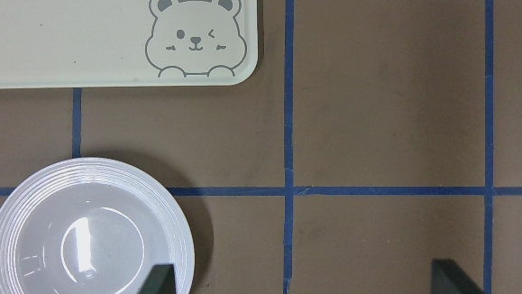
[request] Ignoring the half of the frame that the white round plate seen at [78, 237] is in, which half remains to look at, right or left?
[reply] right
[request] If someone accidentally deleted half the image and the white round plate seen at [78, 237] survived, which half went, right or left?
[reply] right
